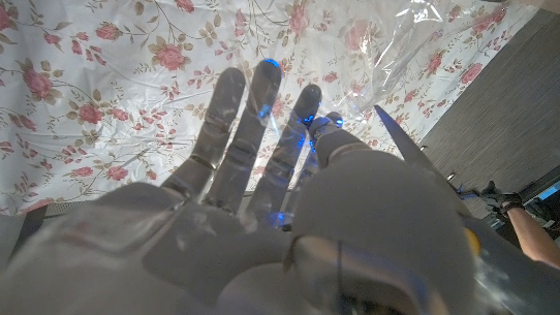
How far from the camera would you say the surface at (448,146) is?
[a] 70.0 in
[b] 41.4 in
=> a
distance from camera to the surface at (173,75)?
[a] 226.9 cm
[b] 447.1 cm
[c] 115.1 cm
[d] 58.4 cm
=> d
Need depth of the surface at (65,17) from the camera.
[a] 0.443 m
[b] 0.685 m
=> a
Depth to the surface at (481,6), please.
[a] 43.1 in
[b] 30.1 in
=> b
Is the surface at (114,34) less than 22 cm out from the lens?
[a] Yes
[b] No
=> b
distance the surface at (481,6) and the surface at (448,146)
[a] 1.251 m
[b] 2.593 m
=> a
